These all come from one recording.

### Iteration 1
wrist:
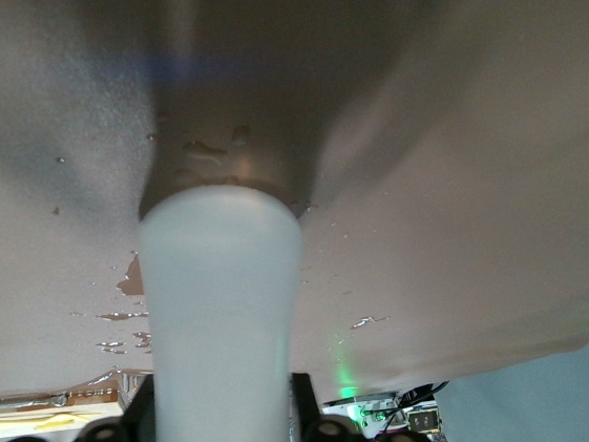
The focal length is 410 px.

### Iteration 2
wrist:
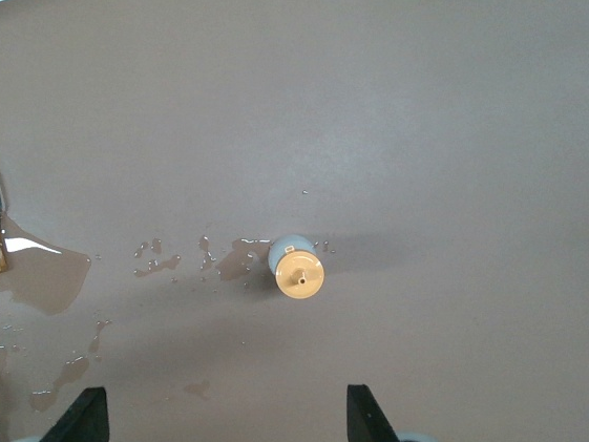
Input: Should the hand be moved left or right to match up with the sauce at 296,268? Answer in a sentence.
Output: Measured against the claw, the sauce at 296,268 lies right.
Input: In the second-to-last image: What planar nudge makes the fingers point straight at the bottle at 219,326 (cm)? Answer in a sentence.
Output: For the TCP to aim directly at the bottle at 219,326, the required in-plane correction is 0.2 cm left and 3.4 cm up.
